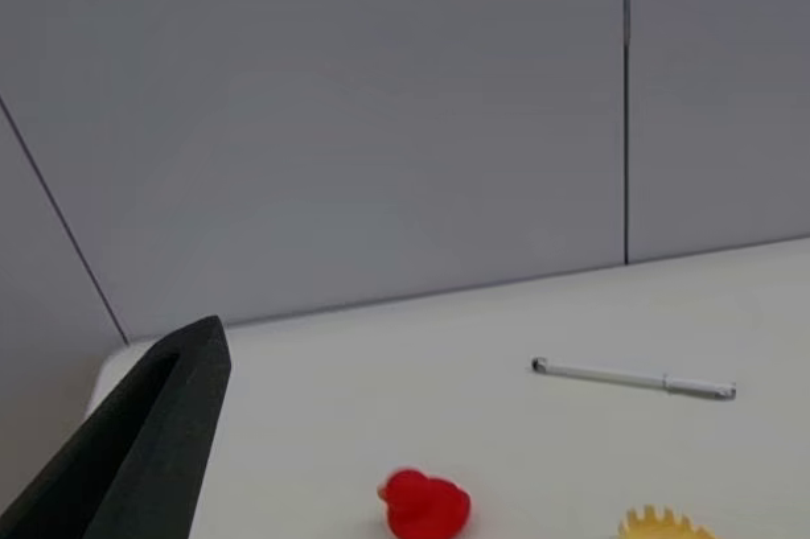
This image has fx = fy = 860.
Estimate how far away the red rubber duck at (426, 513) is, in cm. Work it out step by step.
Physical size ≈ 5.1 cm
Edge pixels: (380, 497), (463, 526)
Apparent size = √((463 − 380)² + (526 − 497)²) = 88 px
Depth = focal length × physical size ÷ apparent size = 860 × 5.1 ÷ 88 = 49.8 cm
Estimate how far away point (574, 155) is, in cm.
61.1
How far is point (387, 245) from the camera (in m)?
0.65
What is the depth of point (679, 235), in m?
0.67
